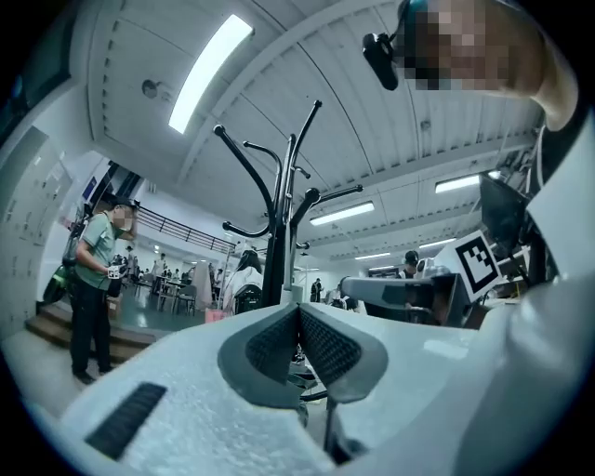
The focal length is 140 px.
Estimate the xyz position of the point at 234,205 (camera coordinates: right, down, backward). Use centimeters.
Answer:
(-138.9, -64.2, -290.8)

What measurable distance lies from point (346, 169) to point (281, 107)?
1198 millimetres

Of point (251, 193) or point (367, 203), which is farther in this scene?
point (251, 193)

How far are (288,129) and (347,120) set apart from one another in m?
0.66

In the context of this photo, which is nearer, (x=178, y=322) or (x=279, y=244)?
(x=279, y=244)

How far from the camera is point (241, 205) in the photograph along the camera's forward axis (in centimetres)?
289.0

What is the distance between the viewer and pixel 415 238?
11.674ft

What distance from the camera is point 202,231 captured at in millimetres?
5762

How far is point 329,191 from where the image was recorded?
2.32 metres

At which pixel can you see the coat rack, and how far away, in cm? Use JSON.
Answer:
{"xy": [279, 241], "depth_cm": 26.4}

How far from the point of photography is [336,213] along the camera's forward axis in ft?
7.60

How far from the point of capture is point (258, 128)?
4.521ft

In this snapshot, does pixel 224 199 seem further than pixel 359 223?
No

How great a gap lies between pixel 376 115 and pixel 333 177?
3.431ft

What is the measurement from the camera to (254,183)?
2.25 metres

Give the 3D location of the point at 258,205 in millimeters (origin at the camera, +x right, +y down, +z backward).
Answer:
(-821, -616, -2873)

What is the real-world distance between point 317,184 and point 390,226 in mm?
2325

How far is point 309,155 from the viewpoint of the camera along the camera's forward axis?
67.73 inches
